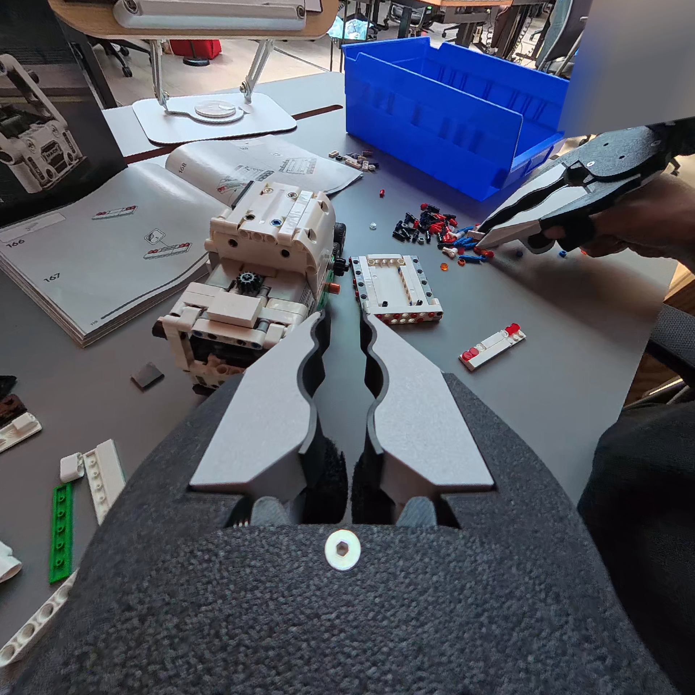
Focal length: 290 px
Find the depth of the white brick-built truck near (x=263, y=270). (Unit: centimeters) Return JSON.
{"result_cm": 18.2}
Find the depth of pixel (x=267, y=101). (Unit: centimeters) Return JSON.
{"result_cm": 52.6}
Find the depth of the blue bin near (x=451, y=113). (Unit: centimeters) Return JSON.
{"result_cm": 35.9}
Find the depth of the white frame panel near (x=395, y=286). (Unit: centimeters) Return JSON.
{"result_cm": 29.0}
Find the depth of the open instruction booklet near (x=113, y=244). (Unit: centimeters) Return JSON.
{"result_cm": 28.0}
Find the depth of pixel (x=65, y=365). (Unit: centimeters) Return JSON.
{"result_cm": 21.3}
